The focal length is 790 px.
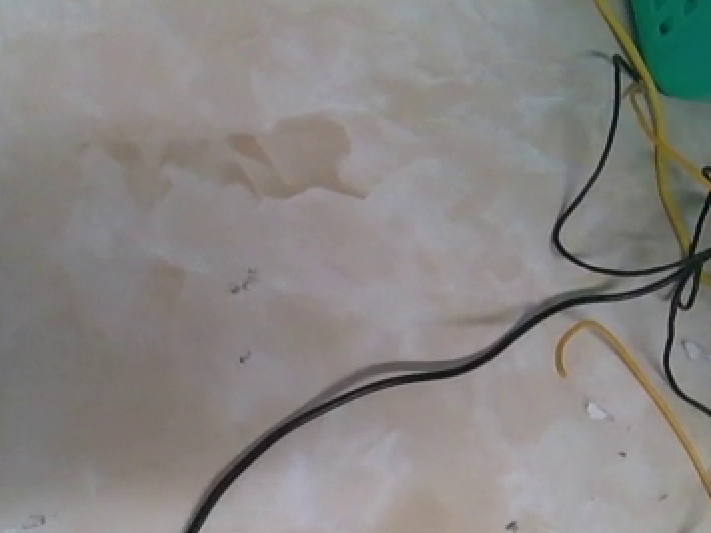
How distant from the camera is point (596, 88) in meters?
0.305

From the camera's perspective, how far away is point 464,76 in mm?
279

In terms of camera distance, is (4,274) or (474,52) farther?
(474,52)

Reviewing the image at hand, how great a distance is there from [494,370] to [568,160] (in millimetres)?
85

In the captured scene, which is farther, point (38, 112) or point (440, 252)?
point (440, 252)

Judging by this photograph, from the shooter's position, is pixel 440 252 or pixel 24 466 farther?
pixel 440 252

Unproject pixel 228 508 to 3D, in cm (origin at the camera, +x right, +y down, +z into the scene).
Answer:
(-3.4, 6.4, 20.2)

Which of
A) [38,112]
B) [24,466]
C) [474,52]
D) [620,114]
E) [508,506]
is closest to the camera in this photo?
[24,466]

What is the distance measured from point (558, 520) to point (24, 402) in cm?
16.3

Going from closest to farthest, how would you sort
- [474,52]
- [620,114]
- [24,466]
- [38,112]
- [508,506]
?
[24,466], [38,112], [508,506], [474,52], [620,114]

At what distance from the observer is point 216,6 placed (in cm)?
24.3

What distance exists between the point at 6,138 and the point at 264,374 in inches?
3.70

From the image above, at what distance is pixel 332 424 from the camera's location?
0.222 meters

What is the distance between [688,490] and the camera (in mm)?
273

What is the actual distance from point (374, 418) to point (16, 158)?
123mm

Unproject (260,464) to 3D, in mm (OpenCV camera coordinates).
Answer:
(-26, 54, 210)

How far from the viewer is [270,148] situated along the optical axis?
0.238 metres

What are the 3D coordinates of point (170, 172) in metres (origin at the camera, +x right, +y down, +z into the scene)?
(-0.052, -0.026, 0.221)

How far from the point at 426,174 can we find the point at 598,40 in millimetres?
102

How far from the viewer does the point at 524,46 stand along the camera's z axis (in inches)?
11.61

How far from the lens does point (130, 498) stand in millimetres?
192

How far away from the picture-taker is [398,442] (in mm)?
230

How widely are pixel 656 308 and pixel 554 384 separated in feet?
0.182
